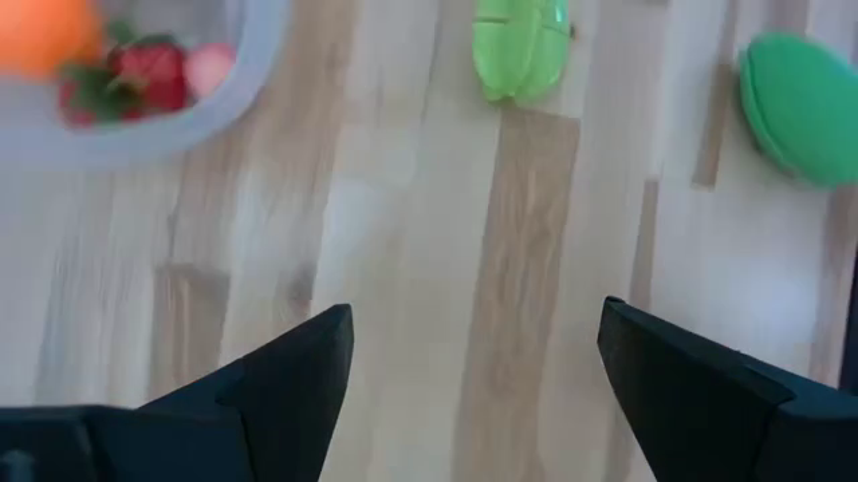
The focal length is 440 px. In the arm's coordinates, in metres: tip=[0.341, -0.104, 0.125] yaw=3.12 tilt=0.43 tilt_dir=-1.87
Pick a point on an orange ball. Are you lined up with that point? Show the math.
Orange ball: at (48, 27)
Going straight down, the gripper lands at: (423, 294)
Gap right in the picture: about -0.163 m
Gap up in the picture: about 0.115 m
Picture right, in the arm's axes = (cos(yaw), sin(yaw)) = (cos(3.12), sin(3.12)) = (-1.000, 0.022)
Picture up, in the arm's axes = (-sin(yaw), cos(yaw)) = (-0.022, -1.000)
Move = gap right * picture right + gap up * picture up = -0.163 * (-1.000, 0.022) + 0.115 * (-0.022, -1.000) = (0.160, -0.119) m
New position = tip + move = (0.341, -0.104) + (0.160, -0.119) = (0.501, -0.223) m
Length of the move = sqrt(0.160^2 + (-0.119)^2) = 0.199 m
Lined up (within 0.02 m)? 0.199 >= 0.02, so no
